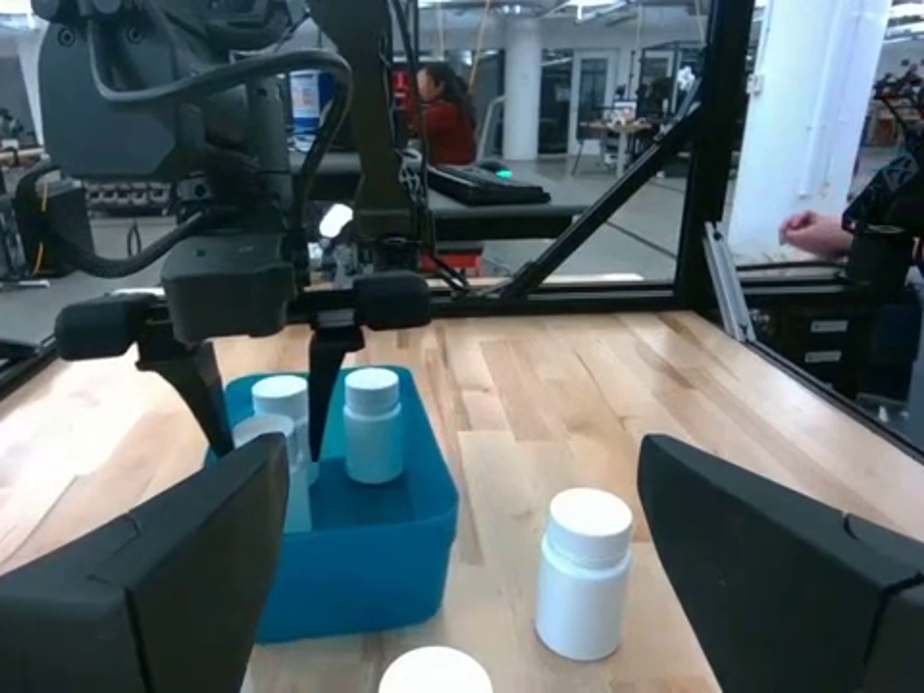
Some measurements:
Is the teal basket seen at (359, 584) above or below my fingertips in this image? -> below
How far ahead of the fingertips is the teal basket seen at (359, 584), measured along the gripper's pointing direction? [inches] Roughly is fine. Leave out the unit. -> 6
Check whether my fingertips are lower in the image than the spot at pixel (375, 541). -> no
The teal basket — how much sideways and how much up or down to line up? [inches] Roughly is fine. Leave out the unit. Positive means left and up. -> 1, -6
